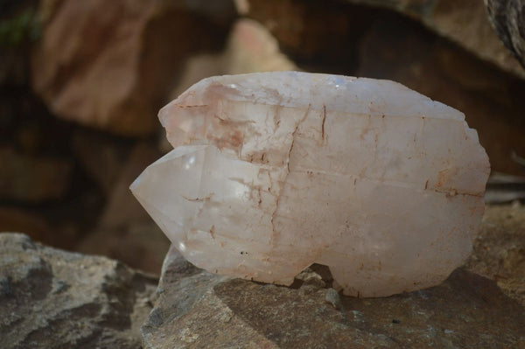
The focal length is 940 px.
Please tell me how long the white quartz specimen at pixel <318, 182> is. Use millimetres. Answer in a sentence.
End to end, the white quartz specimen at pixel <318, 182> spans about 120 millimetres.
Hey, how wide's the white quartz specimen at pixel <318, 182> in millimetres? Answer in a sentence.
The white quartz specimen at pixel <318, 182> is approximately 76 millimetres in width.
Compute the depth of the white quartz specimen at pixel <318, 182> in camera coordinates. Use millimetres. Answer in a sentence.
Relative to the camera, the white quartz specimen at pixel <318, 182> sits at a depth of 338 millimetres.
